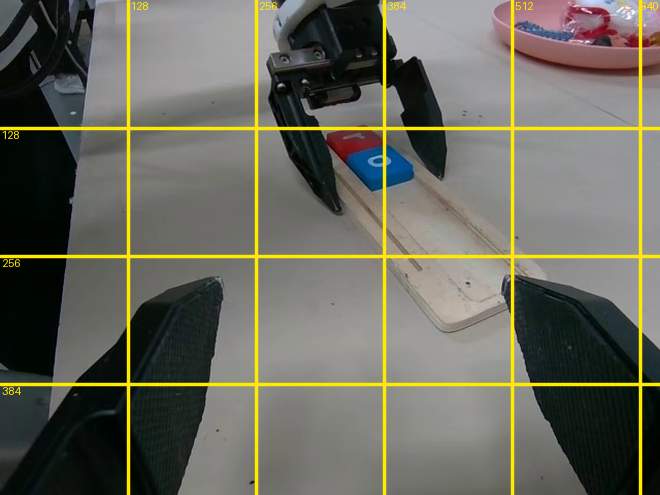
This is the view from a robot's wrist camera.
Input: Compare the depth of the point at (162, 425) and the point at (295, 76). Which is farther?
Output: the point at (295, 76)
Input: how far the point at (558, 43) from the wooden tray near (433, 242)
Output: 28.7cm
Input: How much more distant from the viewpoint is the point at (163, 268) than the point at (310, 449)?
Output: 6.7cm
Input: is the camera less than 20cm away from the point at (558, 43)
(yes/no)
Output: no
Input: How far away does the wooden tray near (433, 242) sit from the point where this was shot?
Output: 20.5cm
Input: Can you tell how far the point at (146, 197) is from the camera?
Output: 25.0cm
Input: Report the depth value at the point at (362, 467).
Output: 13.0cm
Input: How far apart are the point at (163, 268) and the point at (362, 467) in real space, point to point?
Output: 13.3cm
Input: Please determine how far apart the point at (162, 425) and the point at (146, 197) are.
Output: 21.0cm
